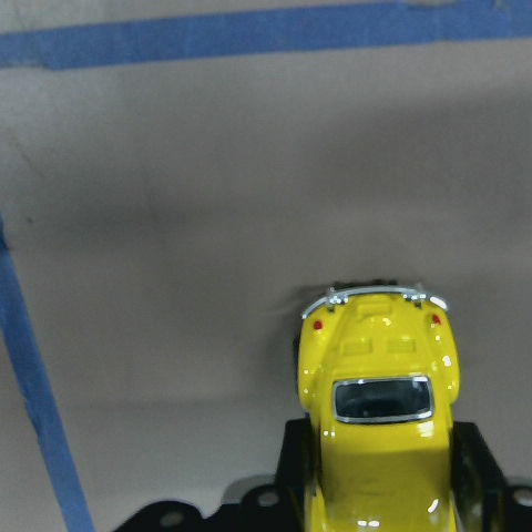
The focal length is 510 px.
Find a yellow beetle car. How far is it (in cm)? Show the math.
Pixel: (377, 355)
Opposite edges: (304, 408), (450, 408)
Apparent size = 450 - 304 = 146 px
Real size ≈ 3.9 cm
Distance = focal length * real size / apparent size = 510 * 3.9 / 146 = 13.6 cm
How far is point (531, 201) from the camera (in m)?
0.144
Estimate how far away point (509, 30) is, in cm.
12.9
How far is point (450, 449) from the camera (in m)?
0.136
